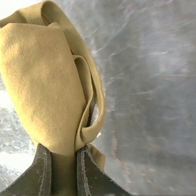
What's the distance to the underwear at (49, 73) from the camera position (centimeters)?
11.9 cm
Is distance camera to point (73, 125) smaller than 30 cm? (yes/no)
yes
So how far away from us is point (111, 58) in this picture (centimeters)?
18.6 cm
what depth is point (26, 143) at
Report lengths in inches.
9.6 in
